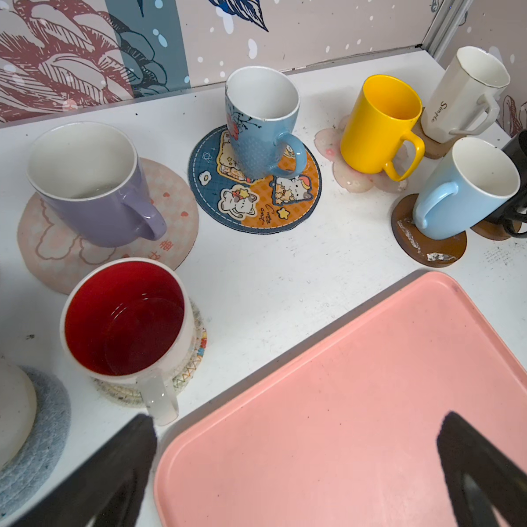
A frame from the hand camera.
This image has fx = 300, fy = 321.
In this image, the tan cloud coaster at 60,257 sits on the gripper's left.
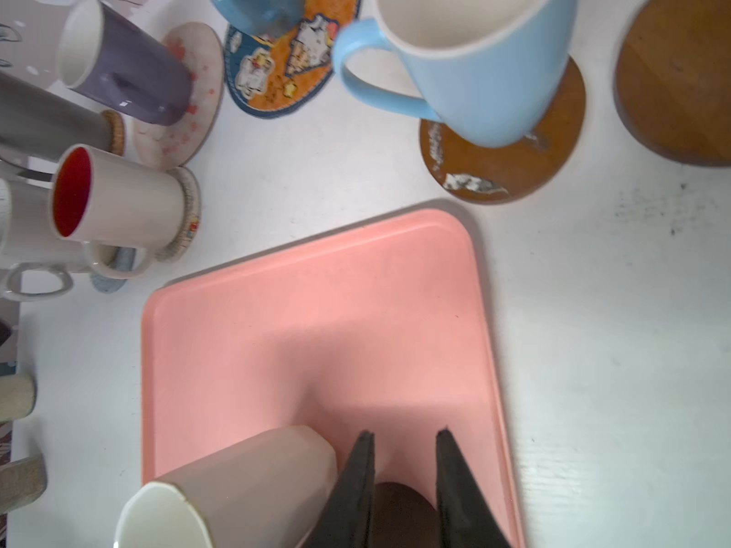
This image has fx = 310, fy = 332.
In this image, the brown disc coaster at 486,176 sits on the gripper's right.
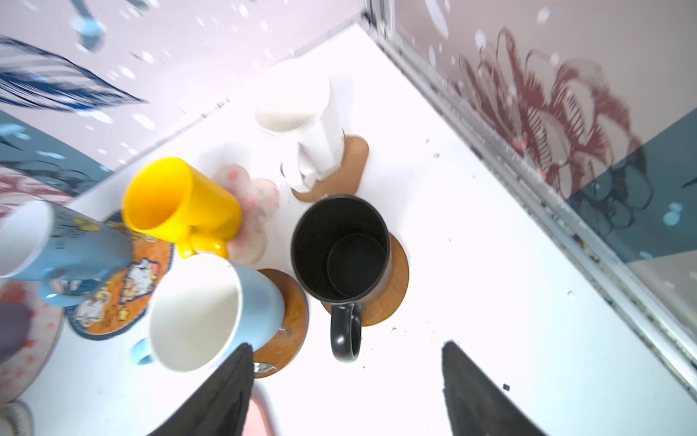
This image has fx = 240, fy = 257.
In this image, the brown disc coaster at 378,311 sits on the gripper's right.
